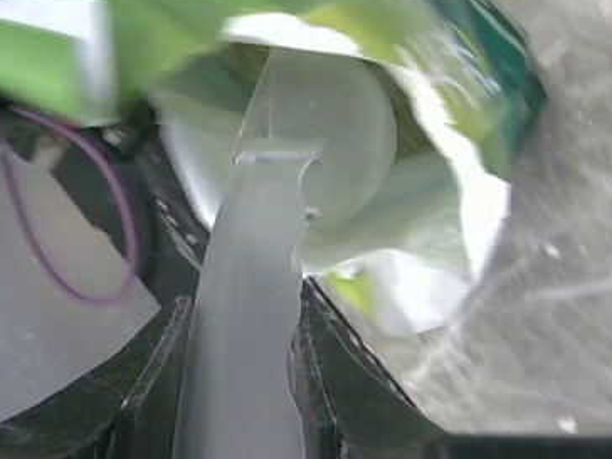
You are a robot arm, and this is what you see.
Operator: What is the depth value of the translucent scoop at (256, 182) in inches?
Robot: around 6.3 inches
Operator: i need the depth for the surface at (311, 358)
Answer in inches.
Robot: around 4.2 inches
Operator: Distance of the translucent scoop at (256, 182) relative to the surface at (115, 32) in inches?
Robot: around 1.9 inches
